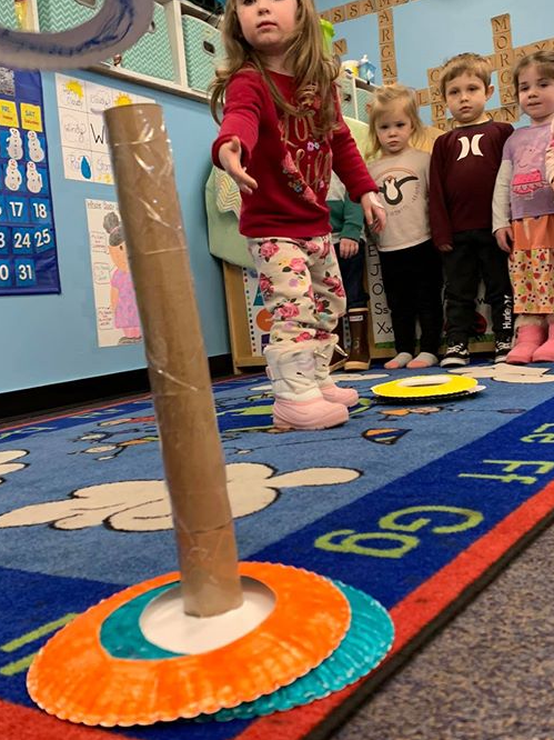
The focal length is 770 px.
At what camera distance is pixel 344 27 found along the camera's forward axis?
3706 millimetres

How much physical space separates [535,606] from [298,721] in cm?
19

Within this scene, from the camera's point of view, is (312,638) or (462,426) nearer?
(312,638)

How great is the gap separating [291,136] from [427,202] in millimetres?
987

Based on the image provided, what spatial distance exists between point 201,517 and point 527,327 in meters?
1.72

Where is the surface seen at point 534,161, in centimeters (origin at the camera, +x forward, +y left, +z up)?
(198, -67, 54)

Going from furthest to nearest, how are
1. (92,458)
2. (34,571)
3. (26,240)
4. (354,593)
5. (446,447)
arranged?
1. (26,240)
2. (92,458)
3. (446,447)
4. (34,571)
5. (354,593)

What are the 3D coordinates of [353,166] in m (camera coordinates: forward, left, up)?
(1.49, -0.15, 0.40)

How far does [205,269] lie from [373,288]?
562 mm

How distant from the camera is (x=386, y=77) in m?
3.61

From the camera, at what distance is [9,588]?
0.61 m

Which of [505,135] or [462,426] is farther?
[505,135]

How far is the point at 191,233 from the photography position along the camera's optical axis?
2467mm

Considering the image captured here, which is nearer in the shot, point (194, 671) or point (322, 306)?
point (194, 671)

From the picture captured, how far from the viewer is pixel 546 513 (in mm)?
651

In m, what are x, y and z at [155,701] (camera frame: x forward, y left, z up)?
(0.40, 0.06, -0.17)

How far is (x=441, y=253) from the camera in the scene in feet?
7.33

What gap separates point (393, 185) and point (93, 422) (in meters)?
1.16

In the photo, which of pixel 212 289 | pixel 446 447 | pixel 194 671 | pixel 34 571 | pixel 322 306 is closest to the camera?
pixel 194 671

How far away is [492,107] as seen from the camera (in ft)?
11.0

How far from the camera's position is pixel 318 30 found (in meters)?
1.32

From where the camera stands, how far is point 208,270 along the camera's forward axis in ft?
8.39

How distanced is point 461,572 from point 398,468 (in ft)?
1.14
